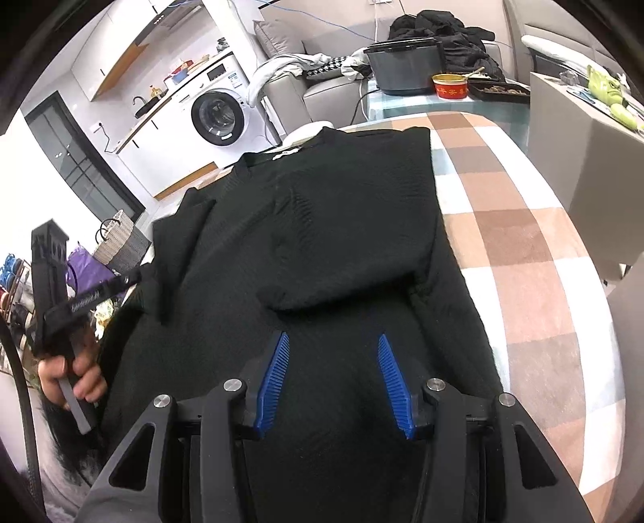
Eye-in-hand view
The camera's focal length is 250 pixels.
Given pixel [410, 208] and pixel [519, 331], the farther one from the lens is pixel [410, 208].
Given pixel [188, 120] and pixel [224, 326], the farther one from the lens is pixel [188, 120].
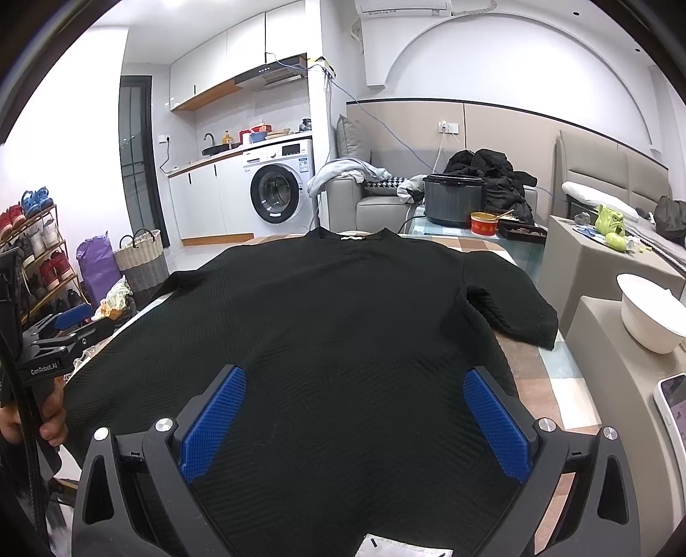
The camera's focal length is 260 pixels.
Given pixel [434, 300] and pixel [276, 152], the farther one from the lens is pixel [276, 152].
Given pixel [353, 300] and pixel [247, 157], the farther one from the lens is pixel [247, 157].
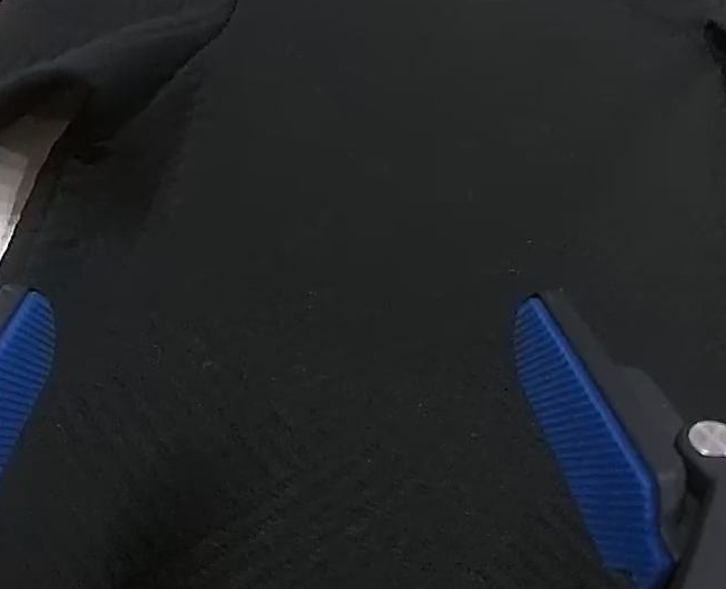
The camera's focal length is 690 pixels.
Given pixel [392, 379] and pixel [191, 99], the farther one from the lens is pixel [191, 99].
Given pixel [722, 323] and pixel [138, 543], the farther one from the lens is pixel [722, 323].
